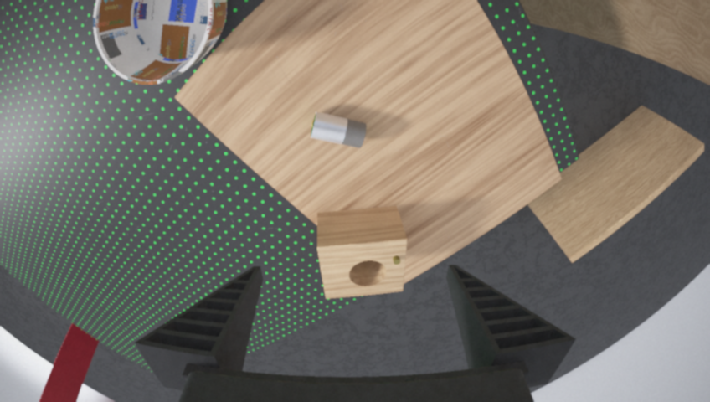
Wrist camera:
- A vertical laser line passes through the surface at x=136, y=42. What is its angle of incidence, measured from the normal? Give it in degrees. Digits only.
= 79
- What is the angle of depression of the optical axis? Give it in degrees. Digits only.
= 55
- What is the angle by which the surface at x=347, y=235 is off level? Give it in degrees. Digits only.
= 90
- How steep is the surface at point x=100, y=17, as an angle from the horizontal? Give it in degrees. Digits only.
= 89
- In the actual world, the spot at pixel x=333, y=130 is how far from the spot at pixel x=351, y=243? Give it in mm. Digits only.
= 116
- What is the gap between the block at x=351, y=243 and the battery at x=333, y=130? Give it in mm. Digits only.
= 86
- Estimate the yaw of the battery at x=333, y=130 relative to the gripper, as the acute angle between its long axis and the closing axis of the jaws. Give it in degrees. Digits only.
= 16
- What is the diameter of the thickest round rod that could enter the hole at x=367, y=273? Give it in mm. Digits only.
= 43
